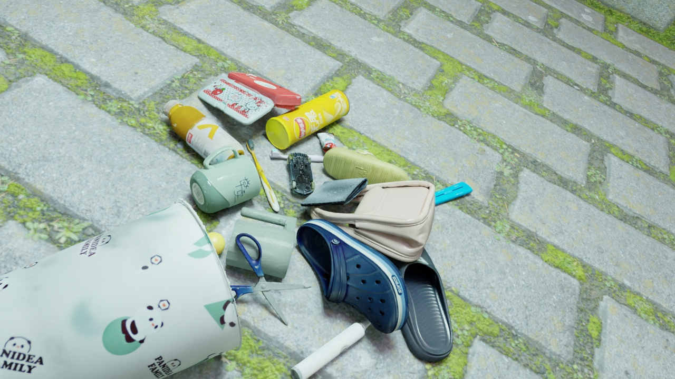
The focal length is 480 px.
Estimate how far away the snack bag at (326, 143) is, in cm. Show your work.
Opposite edges: (318, 132), (325, 153)
Real size across the view ≈ 4.9 cm
Size in pixels = √((325 − 318)² + (153 − 132)²) = 22 px
Distance = focal length × real size ÷ size in pixels = 480 × 4.9 ÷ 22 = 106.9 cm
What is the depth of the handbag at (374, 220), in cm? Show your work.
Opposite edges: (309, 212), (434, 212)
Real size across the view ≈ 23.8 cm
Size in pixels = 434 − 309 = 125 px
Distance = focal length × real size ÷ size in pixels = 480 × 23.8 ÷ 125 = 91.4 cm
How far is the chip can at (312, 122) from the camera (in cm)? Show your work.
Opposite edges: (267, 137), (348, 101)
Real size across the view ≈ 20.1 cm
Size in pixels = √((348 − 267)² + (137 − 101)²) = 89 px
Distance = focal length × real size ÷ size in pixels = 480 × 20.1 ÷ 89 = 108.4 cm
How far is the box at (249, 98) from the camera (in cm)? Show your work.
Opposite edges: (198, 94), (301, 101)
Real size across the view ≈ 22.5 cm
Size in pixels = √((301 − 198)² + (101 − 94)²) = 103 px
Distance = focal length × real size ÷ size in pixels = 480 × 22.5 ÷ 103 = 104.9 cm
